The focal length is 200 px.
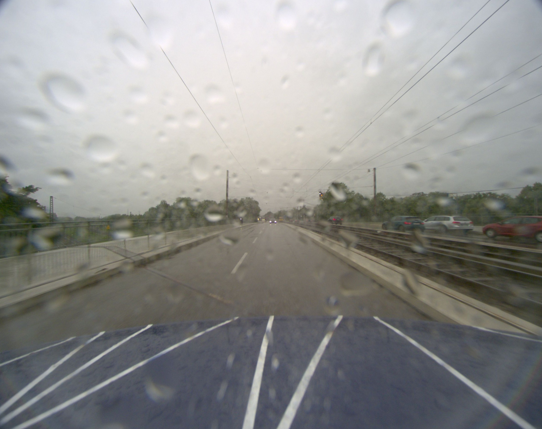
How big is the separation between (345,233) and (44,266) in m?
14.5

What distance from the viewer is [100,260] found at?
724cm

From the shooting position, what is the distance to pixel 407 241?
32.5 feet

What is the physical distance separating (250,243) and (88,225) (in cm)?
797

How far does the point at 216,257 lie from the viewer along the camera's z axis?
27.0 ft

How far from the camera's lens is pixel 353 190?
7366 cm

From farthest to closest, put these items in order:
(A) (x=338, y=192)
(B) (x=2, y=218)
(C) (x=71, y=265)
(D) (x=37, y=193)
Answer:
(A) (x=338, y=192), (D) (x=37, y=193), (B) (x=2, y=218), (C) (x=71, y=265)

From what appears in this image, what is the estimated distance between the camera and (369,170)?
86.9 ft

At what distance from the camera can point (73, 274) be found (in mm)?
5526

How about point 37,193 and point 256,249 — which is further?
point 37,193

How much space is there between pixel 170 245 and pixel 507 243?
744 inches

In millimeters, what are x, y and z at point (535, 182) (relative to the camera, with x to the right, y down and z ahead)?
(66789, -8190, 50699)

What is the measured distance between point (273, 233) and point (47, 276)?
1337 cm

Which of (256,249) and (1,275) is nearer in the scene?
(1,275)

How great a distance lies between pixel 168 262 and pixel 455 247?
475 inches

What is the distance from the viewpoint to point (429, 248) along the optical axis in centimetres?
848

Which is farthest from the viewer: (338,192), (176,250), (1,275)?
(338,192)

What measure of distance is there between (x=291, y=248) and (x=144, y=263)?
5.86 m

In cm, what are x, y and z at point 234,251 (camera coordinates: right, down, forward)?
(-169, 171, 954)

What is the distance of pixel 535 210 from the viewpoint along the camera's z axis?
152 feet

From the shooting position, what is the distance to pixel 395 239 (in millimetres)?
10946

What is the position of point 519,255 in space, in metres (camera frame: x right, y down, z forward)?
(8.36, 1.36, 6.77)

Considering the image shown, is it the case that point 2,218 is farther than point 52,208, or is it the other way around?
point 52,208
